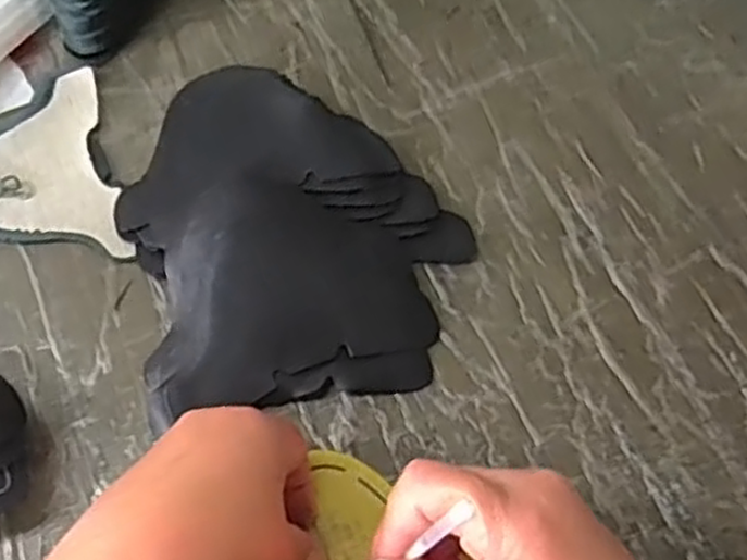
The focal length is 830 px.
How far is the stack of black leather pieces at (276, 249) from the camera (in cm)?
43.7
